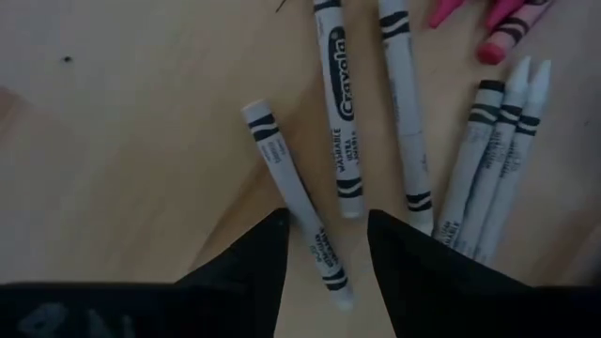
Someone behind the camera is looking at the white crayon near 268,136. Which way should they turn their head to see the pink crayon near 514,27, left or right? right
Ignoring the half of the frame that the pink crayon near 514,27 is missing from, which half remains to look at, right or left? right
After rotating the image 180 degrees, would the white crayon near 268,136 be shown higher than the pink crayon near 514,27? yes
